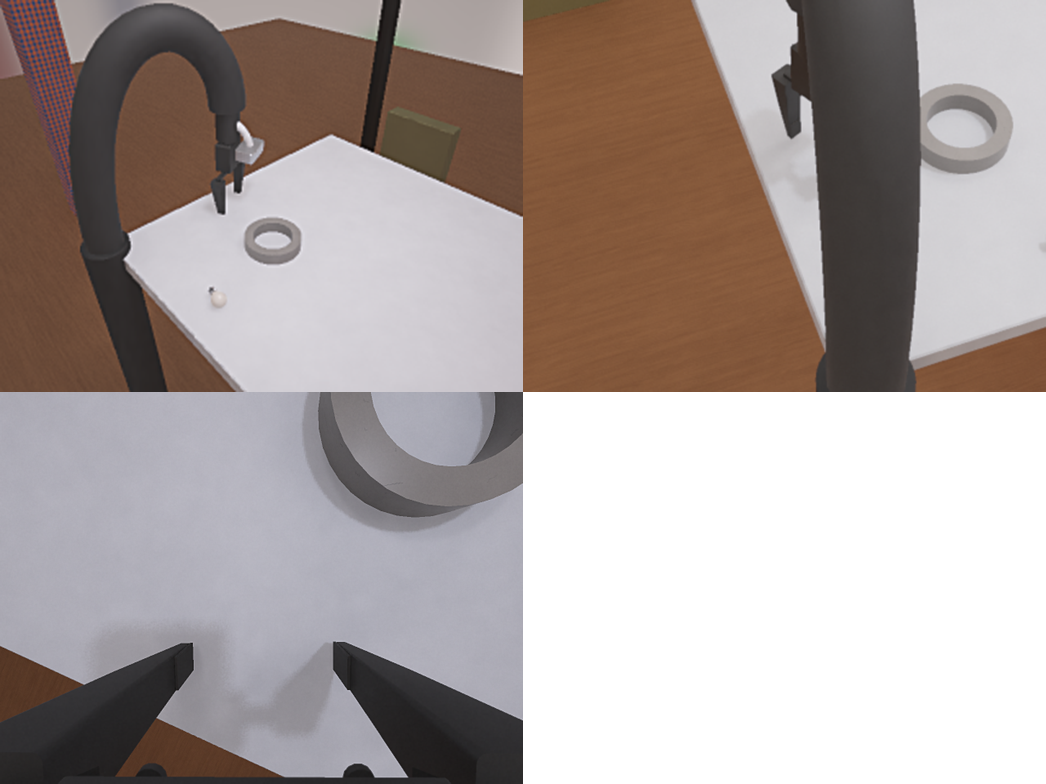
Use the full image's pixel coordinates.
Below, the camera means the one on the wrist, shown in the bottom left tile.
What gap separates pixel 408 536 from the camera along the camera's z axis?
132 mm

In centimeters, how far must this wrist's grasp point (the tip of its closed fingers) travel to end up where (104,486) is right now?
13.0

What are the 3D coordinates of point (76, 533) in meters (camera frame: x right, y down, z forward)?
(-0.106, -0.032, 0.135)

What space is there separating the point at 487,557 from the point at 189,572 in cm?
16.8

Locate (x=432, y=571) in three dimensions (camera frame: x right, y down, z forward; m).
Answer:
(0.097, -0.009, 0.133)

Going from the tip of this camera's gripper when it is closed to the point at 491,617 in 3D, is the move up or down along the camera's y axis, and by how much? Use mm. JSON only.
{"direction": "up", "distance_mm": 21}

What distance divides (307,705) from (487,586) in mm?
123

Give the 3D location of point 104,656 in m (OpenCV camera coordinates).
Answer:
(-0.094, 0.041, 0.142)

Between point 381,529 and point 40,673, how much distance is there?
1.564m

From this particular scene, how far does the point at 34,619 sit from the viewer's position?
14.0cm

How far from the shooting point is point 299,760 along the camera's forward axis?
0.475ft

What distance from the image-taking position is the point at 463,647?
13.7 cm

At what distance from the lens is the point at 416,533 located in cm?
13.1

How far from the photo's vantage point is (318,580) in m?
0.135

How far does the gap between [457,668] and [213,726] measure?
149mm

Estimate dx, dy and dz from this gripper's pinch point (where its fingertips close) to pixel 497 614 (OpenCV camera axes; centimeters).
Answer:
(13.4, -2.3, 0.2)

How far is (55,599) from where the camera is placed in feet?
0.456

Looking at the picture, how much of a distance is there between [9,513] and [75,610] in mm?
66

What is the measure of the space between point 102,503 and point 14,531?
0.055m

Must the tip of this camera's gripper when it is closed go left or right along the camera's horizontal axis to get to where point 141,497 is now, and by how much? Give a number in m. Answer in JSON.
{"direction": "left", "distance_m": 0.069}

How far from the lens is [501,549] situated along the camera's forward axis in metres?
0.131

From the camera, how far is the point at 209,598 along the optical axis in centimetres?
13.7
